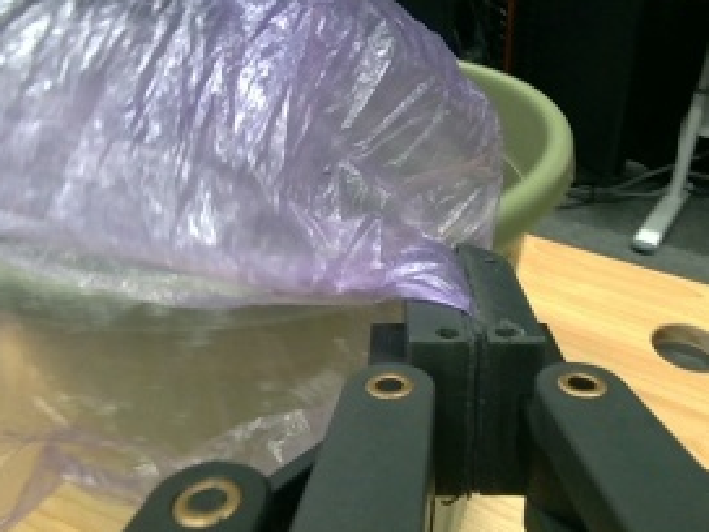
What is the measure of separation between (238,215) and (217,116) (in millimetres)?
32

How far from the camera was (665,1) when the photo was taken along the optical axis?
145.6 centimetres

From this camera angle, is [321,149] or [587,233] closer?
[321,149]

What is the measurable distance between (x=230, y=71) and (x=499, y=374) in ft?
0.35

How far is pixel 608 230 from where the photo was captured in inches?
66.70

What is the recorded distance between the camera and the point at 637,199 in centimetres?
184.0

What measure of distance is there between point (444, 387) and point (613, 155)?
1760 mm

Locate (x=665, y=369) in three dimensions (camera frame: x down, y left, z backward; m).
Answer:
(0.068, -0.204, -0.356)

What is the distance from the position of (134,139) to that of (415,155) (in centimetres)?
6.6

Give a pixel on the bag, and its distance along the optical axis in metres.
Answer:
(444,275), 0.098 metres

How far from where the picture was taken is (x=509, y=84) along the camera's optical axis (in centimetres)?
23.0

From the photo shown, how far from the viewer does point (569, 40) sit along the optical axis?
1649 mm

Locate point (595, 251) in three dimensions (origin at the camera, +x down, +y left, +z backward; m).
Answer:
(-0.042, -0.710, -1.613)

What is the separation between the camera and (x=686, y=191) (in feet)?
5.85

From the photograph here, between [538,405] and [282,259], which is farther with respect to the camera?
[282,259]

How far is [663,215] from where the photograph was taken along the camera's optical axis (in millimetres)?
1678

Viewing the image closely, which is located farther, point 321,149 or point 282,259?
point 321,149

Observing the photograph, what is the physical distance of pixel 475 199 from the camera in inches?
5.37
